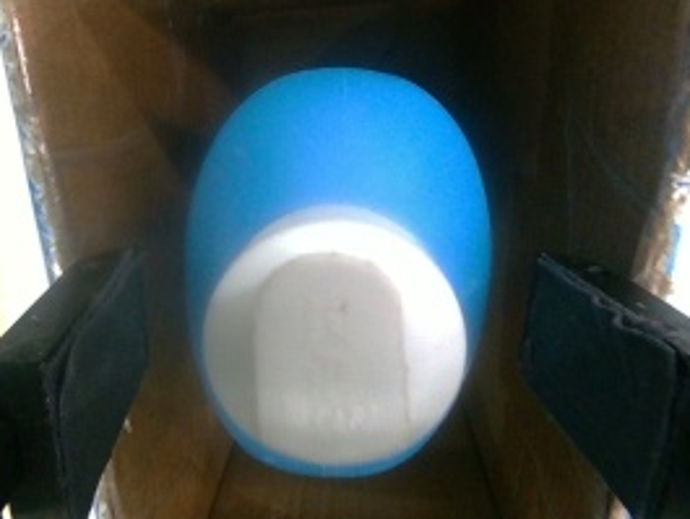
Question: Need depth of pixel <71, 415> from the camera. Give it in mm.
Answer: 65

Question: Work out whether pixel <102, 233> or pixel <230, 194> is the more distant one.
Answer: pixel <102, 233>

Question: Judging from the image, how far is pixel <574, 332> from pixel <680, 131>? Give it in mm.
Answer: 33

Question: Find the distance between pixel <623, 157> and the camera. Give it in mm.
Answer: 100

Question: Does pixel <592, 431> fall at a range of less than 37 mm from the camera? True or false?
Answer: false

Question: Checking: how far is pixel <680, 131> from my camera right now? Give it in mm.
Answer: 87

